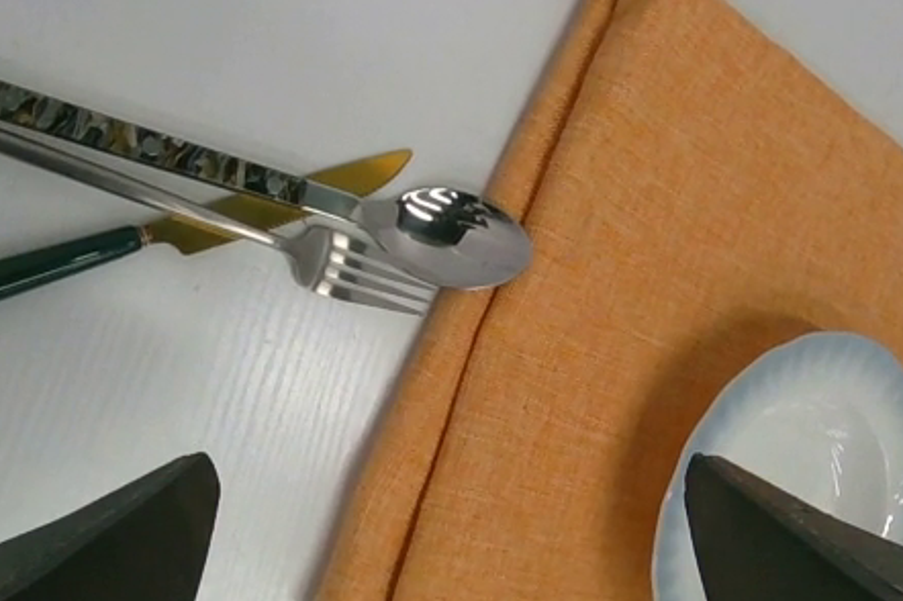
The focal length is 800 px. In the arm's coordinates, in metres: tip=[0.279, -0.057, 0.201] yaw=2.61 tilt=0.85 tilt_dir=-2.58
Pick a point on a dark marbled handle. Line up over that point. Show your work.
Dark marbled handle: at (9, 103)
Where the gripper would land: (233, 357)
Error right in the picture: about -0.072 m
Error up in the picture: about 0.090 m
Picture right, in the arm's axes = (cos(yaw), sin(yaw)) = (cos(2.61), sin(2.61)) = (-0.862, 0.507)
Picture up, in the arm's axes = (-sin(yaw), cos(yaw)) = (-0.507, -0.862)
Move = error right * picture right + error up * picture up = -0.072 * (-0.862, 0.507) + 0.090 * (-0.507, -0.862) = (0.016, -0.114) m
Target = tip + move = (0.279, -0.057) + (0.016, -0.114) = (0.295, -0.171) m
Length of the move = sqrt(0.016^2 + (-0.114)^2) = 0.115 m
Already lined up (within 0.02 m)? 0.115 >= 0.02, so no
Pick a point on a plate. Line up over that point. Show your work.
Plate: at (826, 418)
Where the gripper would land: (233, 357)
Error right in the picture: about 0.314 m
Error up in the picture: about -0.051 m
Picture right, in the arm's axes = (cos(yaw), sin(yaw)) = (cos(2.61), sin(2.61)) = (-0.862, 0.507)
Picture up, in the arm's axes = (-sin(yaw), cos(yaw)) = (-0.507, -0.862)
Move = error right * picture right + error up * picture up = 0.314 * (-0.862, 0.507) + (-0.051) * (-0.507, -0.862) = (-0.245, 0.203) m
Target = tip + move = (0.279, -0.057) + (-0.245, 0.203) = (0.034, 0.146) m
Length of the move = sqrt((-0.245)^2 + 0.203^2) = 0.318 m
Already lined up (within 0.02 m)? 0.318 >= 0.02, so no
